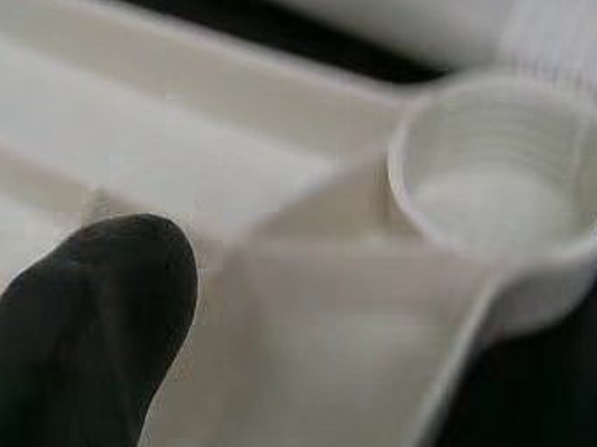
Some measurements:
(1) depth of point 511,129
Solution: 164 millimetres
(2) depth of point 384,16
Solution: 191 millimetres
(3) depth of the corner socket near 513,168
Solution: 166 millimetres
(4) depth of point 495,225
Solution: 156 millimetres
